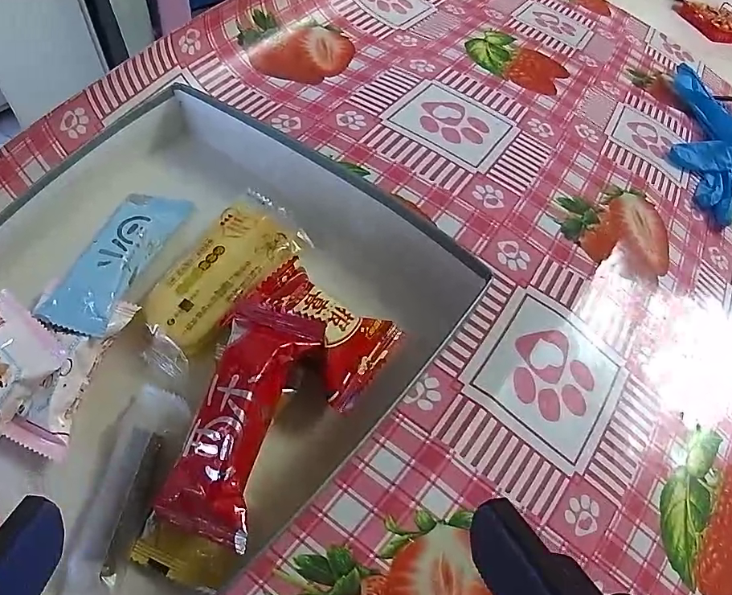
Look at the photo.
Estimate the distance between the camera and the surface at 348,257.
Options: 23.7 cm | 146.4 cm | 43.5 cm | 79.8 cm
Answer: 23.7 cm
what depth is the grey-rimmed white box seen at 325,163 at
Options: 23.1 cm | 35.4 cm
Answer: 23.1 cm
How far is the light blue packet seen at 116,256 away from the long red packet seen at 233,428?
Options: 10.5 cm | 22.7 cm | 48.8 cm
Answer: 10.5 cm
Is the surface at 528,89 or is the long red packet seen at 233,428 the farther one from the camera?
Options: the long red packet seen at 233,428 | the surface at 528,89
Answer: the surface at 528,89
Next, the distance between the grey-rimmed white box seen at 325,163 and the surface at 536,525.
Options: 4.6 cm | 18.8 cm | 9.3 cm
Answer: 18.8 cm
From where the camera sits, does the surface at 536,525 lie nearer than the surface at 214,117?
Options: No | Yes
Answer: Yes
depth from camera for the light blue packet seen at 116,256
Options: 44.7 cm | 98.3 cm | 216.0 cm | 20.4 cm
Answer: 20.4 cm
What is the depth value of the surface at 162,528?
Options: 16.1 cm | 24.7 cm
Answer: 16.1 cm
